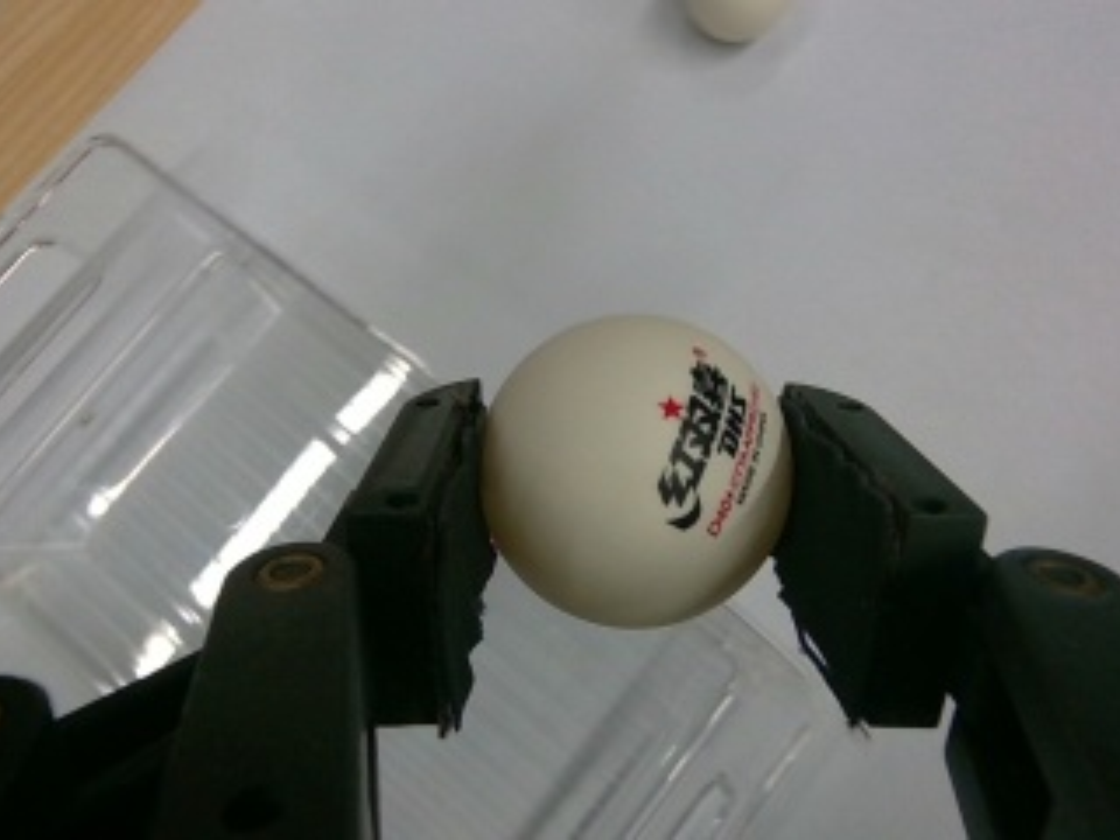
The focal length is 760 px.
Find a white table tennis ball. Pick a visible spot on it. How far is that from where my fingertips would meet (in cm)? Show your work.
Where the fingertips would meet: at (625, 471), depth ≈ 11.4 cm
White table tennis ball: at (635, 446), depth ≈ 8.5 cm
Ahead = object depth - fingertip depth = 8.5 - 11.4 = -2.9 cm
Right of the fingertips ≈ -0.1 cm
Down from the fingertips ≈ -0.5 cm
Distance = √(ahead² + right² + down²) = √((-2.9)² + (-0.1)² + (-0.5)²) = 2.9 cm
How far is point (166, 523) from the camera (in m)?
0.277
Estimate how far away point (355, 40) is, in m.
0.305
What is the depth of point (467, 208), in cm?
29.1
